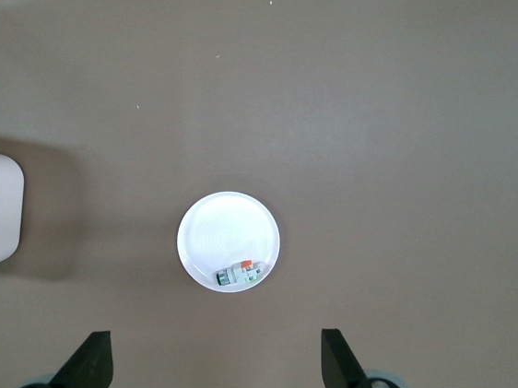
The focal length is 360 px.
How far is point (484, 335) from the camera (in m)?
0.670
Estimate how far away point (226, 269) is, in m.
0.652
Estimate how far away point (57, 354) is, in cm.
69.0
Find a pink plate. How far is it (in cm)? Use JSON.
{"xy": [220, 228], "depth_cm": 65.5}
